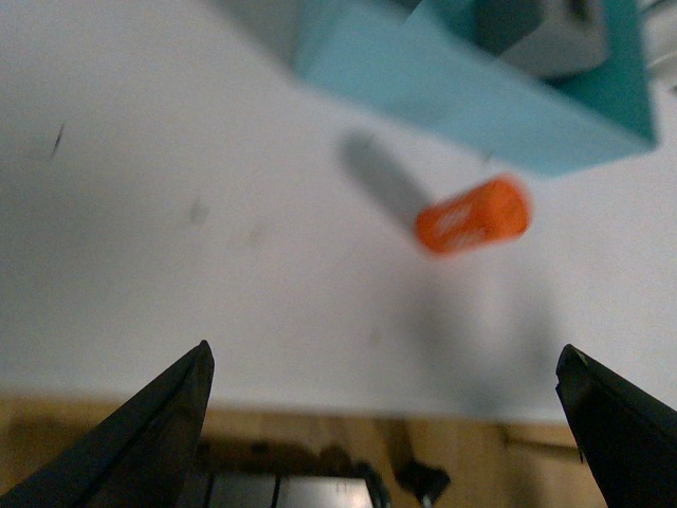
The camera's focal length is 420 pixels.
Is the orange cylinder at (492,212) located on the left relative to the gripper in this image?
No.
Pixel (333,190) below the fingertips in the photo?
No.
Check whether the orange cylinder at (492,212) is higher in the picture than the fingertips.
Yes.
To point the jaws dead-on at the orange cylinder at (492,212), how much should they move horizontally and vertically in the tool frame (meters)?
right by 0.096; down by 0.045
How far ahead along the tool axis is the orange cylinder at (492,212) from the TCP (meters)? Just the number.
0.186
